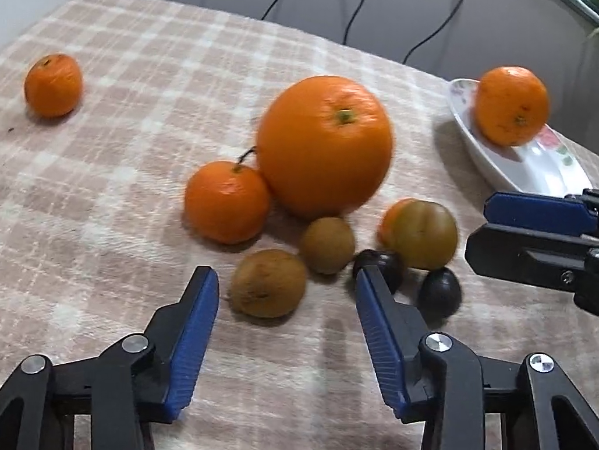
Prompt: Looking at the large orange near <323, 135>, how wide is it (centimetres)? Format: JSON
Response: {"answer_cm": 5.8}

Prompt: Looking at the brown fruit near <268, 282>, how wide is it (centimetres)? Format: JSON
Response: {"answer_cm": 2.8}

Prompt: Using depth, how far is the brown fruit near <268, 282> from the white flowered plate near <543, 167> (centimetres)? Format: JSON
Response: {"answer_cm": 30.7}

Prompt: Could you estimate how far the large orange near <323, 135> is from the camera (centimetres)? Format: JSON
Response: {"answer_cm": 13.5}

